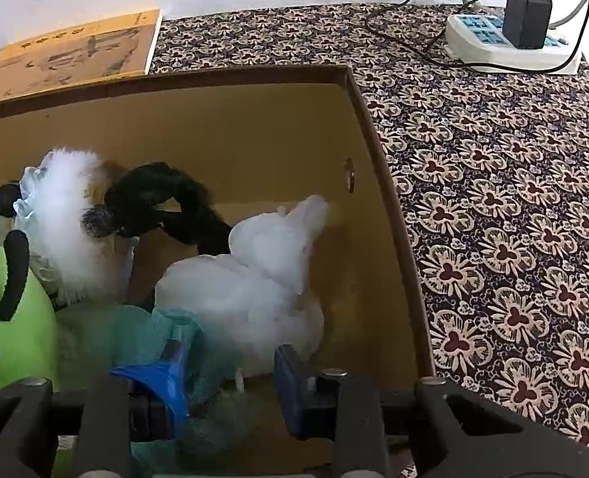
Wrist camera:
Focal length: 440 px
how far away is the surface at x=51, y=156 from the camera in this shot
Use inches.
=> 9.0 inches
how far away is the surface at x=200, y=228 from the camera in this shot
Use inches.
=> 10.3 inches
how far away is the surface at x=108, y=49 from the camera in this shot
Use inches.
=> 18.7 inches
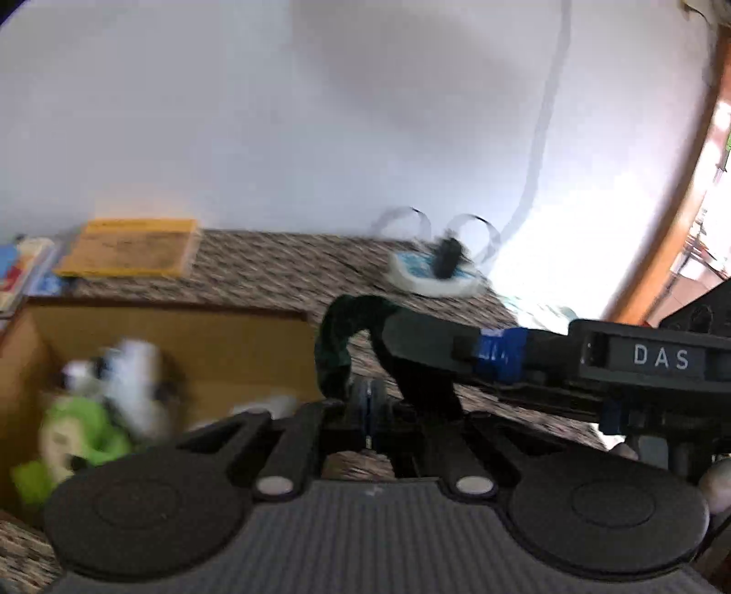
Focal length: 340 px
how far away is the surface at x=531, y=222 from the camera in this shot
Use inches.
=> 32.5 inches
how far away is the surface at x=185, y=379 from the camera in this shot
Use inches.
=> 12.4 inches
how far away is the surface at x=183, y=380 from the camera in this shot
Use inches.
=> 12.4 inches
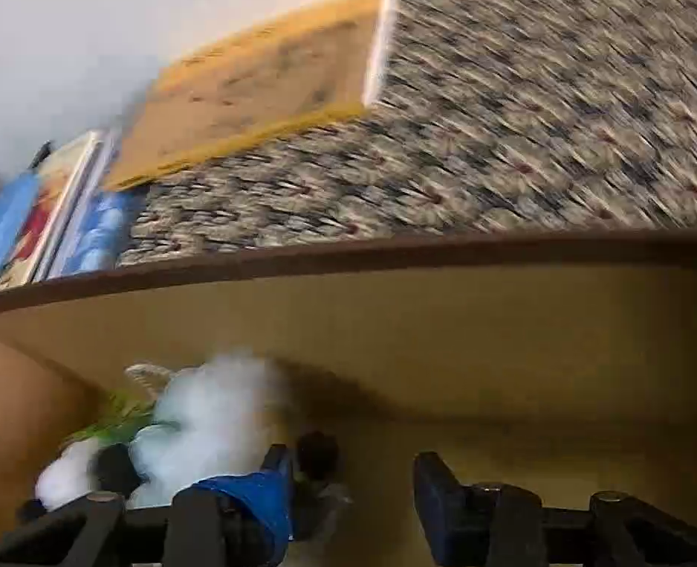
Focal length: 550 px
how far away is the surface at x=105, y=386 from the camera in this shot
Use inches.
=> 10.5 inches
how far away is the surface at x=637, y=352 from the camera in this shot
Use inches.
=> 5.3 inches
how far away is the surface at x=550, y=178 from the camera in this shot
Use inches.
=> 10.3 inches
